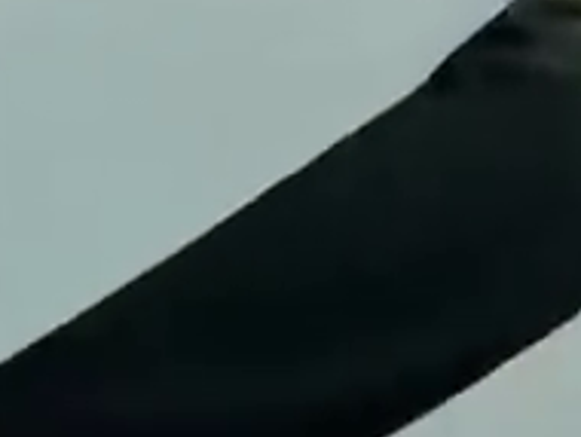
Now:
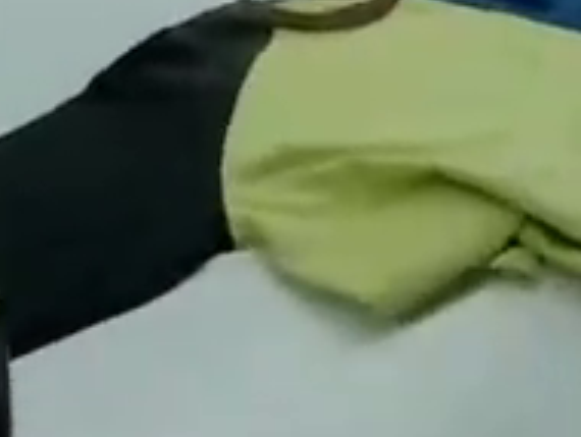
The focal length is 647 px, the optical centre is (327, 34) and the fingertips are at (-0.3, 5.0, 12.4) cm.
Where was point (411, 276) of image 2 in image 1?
out of view
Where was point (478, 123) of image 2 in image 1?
out of view
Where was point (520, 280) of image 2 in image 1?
out of view
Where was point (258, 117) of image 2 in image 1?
out of view
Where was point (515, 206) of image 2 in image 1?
out of view
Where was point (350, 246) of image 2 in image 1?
out of view
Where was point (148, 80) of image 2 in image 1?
[498, 65]
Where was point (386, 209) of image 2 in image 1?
out of view
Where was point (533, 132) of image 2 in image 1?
out of view
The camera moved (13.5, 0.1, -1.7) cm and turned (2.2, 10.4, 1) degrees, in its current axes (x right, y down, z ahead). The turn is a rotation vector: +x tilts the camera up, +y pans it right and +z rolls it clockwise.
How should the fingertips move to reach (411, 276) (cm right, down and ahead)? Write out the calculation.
Same point in image 1: out of view, so can't triangulate
Depth ~ 26.0 cm
Right of the camera ~ 3.5 cm
Down from the camera ~ 10.3 cm
Offset = (right, down, depth) - fingertips = (3.5, 10.3, 26.0) - (-0.3, 5.0, 12.4) = (3.8, 5.3, 13.6) cm
Between the fingers? no
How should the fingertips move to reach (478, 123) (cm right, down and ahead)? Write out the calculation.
Same point in image 1: out of view, so can't triangulate
Depth ~ 36.5 cm
Right of the camera ~ 8.7 cm
Down from the camera ~ 5.2 cm
Offset = (right, down, depth) - fingertips = (8.7, 5.2, 36.5) - (-0.3, 5.0, 12.4) = (9.0, 0.2, 24.1) cm
Between the fingers? no
